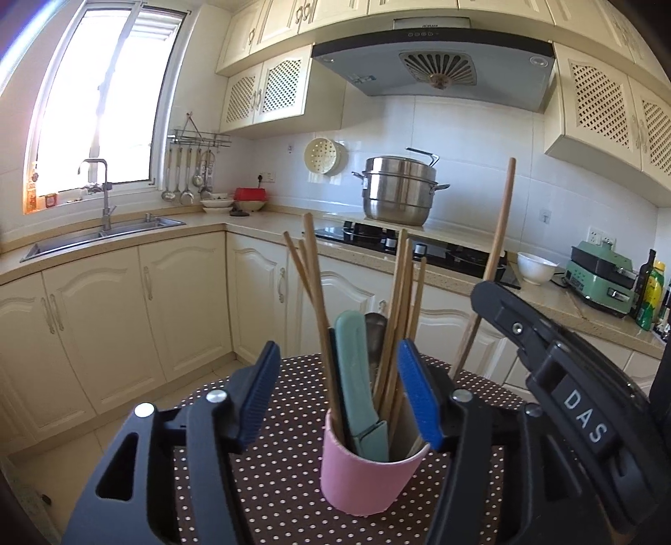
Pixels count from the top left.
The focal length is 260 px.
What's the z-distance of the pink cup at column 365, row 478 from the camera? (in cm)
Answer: 14.0 cm.
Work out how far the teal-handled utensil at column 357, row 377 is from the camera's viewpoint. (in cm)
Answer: 15.8 cm.
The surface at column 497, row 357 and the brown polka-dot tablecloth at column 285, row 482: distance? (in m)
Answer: 0.645 m.
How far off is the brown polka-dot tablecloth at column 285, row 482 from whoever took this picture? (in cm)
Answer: 20.2 cm.
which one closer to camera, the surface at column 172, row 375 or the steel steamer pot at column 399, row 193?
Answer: The steel steamer pot at column 399, row 193.
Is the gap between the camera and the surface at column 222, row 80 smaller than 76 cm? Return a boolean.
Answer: False
